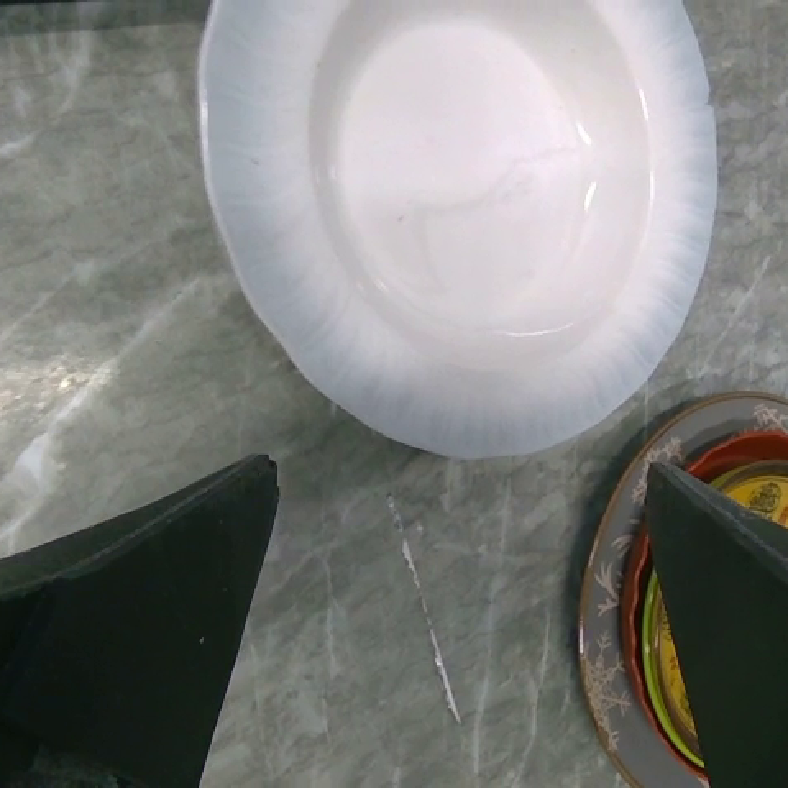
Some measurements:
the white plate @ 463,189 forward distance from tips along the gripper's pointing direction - 6 inches
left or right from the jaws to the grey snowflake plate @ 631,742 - right
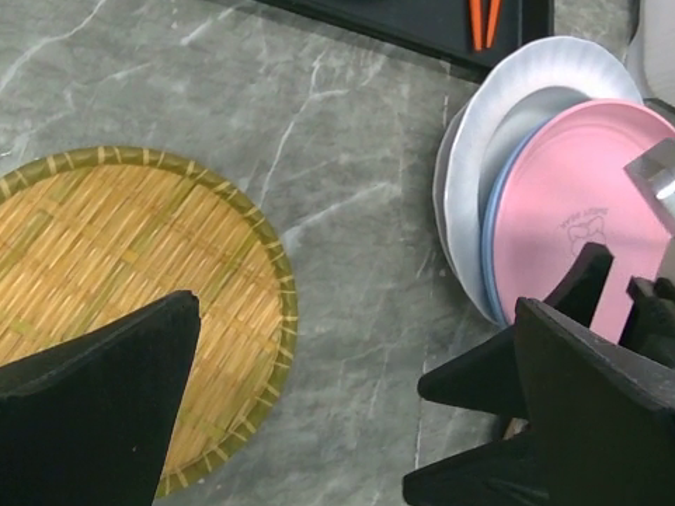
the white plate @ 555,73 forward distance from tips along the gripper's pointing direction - 9 inches
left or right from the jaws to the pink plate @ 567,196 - right
